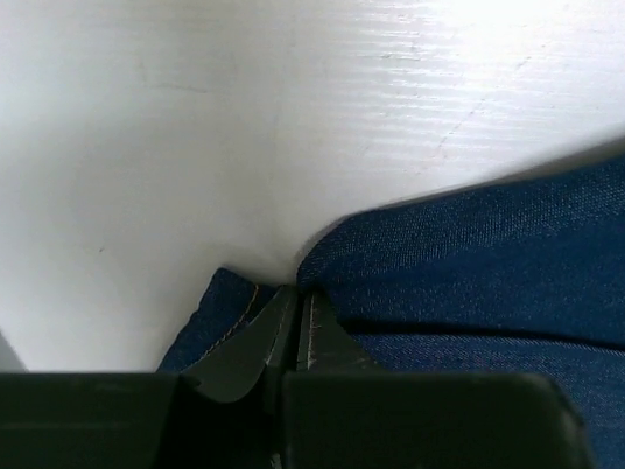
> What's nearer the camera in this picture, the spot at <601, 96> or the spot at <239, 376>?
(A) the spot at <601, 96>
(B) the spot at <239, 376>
(B) the spot at <239, 376>
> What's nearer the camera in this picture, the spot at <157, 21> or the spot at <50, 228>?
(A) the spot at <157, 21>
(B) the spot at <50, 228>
(A) the spot at <157, 21>
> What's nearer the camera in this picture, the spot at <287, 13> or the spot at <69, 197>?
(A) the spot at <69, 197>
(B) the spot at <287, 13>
(B) the spot at <287, 13>
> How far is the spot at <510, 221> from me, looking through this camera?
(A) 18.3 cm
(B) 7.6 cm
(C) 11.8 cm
(C) 11.8 cm
